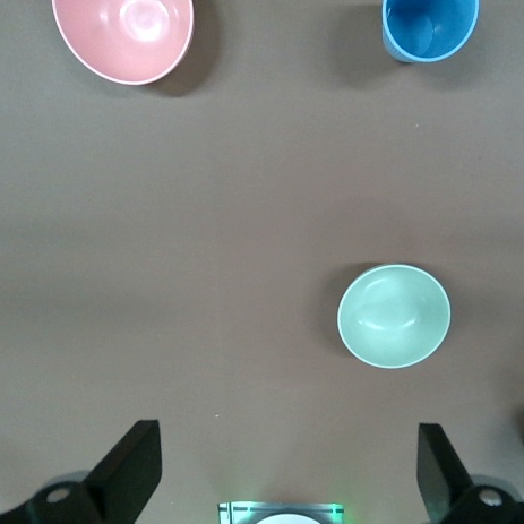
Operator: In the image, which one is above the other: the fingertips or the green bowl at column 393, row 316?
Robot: The green bowl at column 393, row 316.
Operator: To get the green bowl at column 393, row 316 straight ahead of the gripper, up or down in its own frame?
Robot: Down.
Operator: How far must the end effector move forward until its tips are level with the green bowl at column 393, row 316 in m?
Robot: Approx. 0.401 m.
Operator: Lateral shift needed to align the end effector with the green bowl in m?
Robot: 0.107 m to the right.
